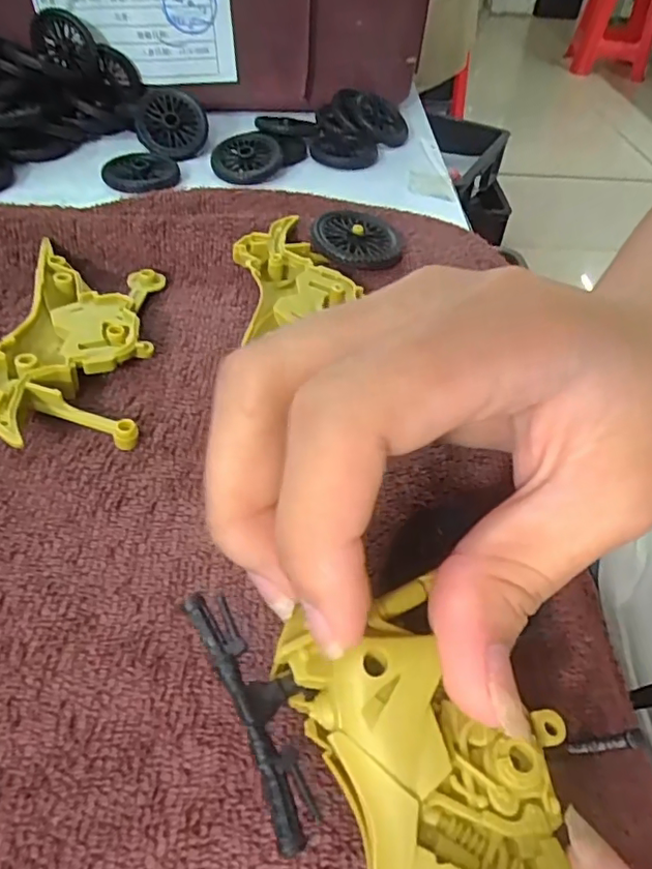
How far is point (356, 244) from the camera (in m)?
0.244
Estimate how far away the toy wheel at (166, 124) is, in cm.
32.8
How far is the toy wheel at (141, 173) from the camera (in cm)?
30.4
